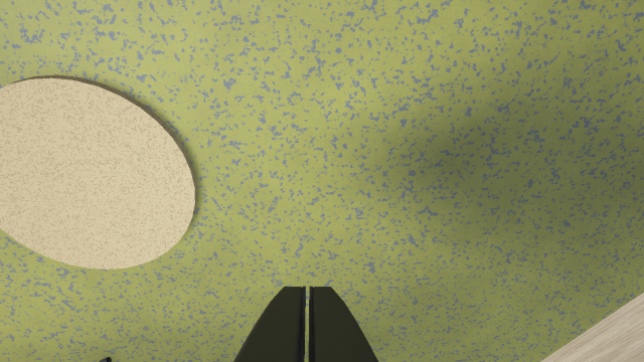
Q: Camera-to-coaster @ <91, 174> range?
A: approximately 18.1 cm
Q: What depth does the camera see point <545, 294> at?
A: approximately 23.6 cm
Q: Could you check which is nearer to the camera, point <113, 93> or point <581, 358>?
A: point <113, 93>
Q: Judging from the image, how far is point <613, 75> from the coaster @ <91, 174>?
A: approximately 22.0 cm
Q: Depth of point <305, 233> from the viewer?
A: approximately 20.7 cm
Q: Determine whether point <119, 158> is positioned at a distance of less than 30 cm from the camera.
A: yep
